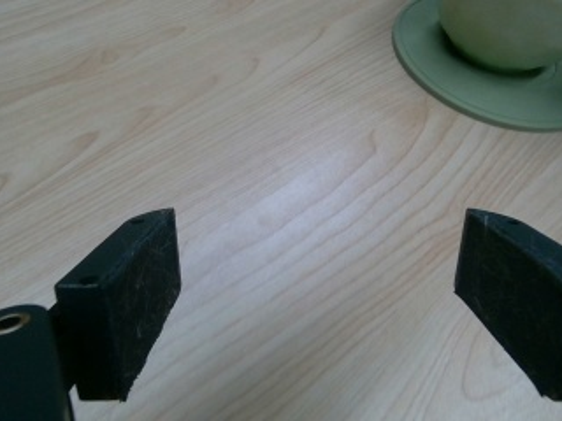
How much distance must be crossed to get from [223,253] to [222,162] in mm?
56

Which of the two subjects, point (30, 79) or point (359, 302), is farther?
point (30, 79)

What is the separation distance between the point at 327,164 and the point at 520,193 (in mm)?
113

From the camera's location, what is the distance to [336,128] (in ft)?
0.766

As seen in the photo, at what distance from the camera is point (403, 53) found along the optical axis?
27.1 cm

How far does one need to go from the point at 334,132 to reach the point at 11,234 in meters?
0.180

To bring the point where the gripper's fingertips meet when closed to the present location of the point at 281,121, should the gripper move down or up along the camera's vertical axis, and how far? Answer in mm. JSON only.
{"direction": "up", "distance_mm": 61}

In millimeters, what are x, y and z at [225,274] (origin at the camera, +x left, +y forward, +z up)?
(26, 179, -30)

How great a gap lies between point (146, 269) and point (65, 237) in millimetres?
127

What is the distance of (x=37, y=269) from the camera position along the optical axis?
0.566ft

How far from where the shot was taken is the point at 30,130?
0.702 feet

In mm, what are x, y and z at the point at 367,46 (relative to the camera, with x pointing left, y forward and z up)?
(-64, 280, 121)

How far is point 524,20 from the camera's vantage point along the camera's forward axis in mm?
215

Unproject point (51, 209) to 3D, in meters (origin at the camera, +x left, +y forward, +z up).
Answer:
(0.115, 0.189, 0.000)

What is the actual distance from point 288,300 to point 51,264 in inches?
4.37

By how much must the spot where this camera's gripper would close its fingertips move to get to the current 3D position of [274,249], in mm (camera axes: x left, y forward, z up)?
(13, 75, -13)

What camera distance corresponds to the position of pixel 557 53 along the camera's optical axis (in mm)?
235

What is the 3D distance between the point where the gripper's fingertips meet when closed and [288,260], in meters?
0.075

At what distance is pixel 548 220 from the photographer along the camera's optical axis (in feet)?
0.691

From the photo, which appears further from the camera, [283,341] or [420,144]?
[420,144]

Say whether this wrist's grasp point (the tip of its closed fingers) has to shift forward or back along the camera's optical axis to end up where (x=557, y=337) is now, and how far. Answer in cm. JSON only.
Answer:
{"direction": "back", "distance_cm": 4.6}

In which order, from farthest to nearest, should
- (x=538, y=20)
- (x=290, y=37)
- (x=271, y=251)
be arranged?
(x=290, y=37) → (x=538, y=20) → (x=271, y=251)

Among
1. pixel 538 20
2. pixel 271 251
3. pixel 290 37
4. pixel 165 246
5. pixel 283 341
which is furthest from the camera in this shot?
pixel 290 37

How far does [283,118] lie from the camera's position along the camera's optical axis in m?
0.235

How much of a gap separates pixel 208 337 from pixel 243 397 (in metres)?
0.028

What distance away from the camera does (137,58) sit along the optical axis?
0.253 meters
